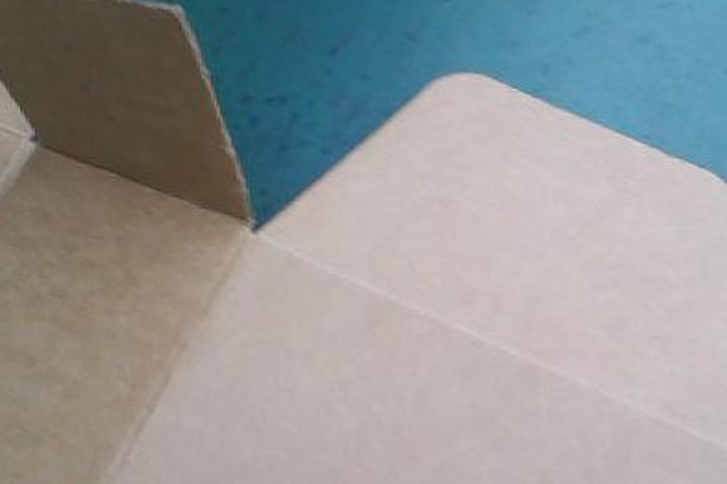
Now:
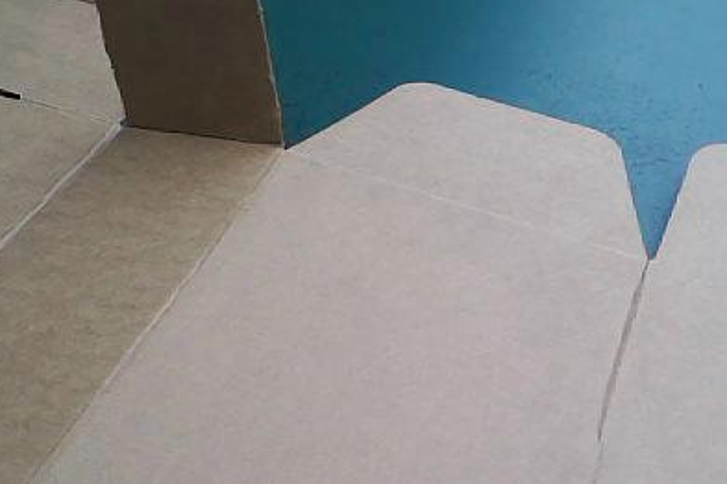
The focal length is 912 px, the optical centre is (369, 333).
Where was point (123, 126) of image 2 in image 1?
[34, 145]
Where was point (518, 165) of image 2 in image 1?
[588, 249]
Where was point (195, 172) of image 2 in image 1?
[132, 246]
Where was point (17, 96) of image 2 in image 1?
out of view
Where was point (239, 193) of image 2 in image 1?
[191, 289]
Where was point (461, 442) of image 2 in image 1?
out of view
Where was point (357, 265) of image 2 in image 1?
[342, 437]
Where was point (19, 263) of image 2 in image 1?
out of view
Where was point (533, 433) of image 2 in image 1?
out of view
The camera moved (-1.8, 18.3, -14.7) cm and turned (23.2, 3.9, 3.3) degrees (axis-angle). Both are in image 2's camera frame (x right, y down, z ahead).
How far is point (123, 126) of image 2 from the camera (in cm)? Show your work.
Same point in image 1: (34, 145)
Lens distortion: small
Corrected for the turn = (34, 145) rotated by (-23.2, -3.9, -3.3) degrees = (-40, 542)
Parallax in y = 542 - 126 = 416 px
Pixels from centre = 542 - 333 = 209 px
Depth = (focal length * move down - pixels from centre * move ahead) / parallax = (912 * 18.3 - 209 * (-14.7)) / 416 = (16689.6 - (-3072.3)) / 416 = 19761.9 / 416 = 47.5 cm
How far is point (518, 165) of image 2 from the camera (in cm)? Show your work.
Same point in image 1: (588, 249)
Lens distortion: small
Corrected for the turn = (588, 249) rotated by (-23.2, -3.9, -3.3) degrees = (536, 615)
Parallax in y = 615 - 165 = 450 px
Pixels from centre = 615 - 333 = 282 px
Depth = (focal length * move down - pixels from centre * move ahead) / parallax = (912 * 18.3 - 282 * (-14.7)) / 450 = (16689.6 - (-4145.4)) / 450 = 20835 / 450 = 46.3 cm
